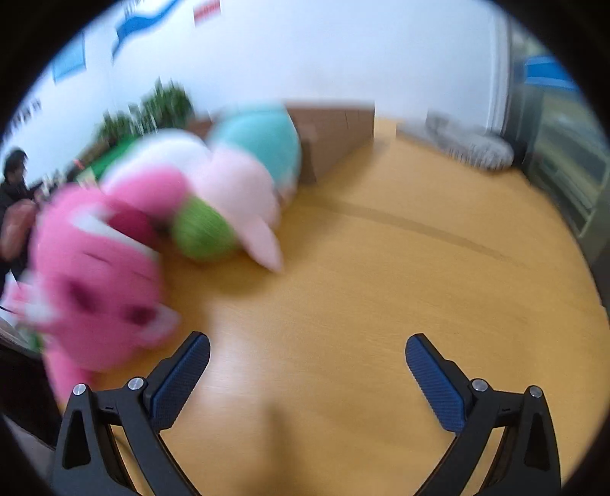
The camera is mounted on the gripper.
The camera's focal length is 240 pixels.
- Which sits further from the lens, point (422, 352) or point (225, 260)?
a. point (422, 352)
b. point (225, 260)
- b
- Which sits further from the lens, point (323, 241) or point (392, 113)?
a. point (323, 241)
b. point (392, 113)
- b
- Find the distance between point (467, 93) and the camera.
a. 18 cm
b. 58 cm
c. 10 cm
d. 33 cm
- b
